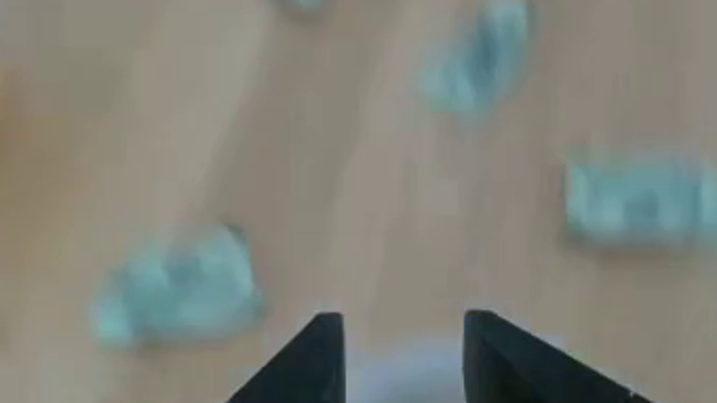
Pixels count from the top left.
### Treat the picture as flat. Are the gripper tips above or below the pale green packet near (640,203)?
The gripper tips appear below the pale green packet near (640,203) in the picture.

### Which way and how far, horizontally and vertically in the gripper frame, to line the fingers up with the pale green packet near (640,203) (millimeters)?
The gripper should go 94 millimeters right and 21 millimeters down.

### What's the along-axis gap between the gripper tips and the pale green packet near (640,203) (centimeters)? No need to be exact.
12 centimeters.

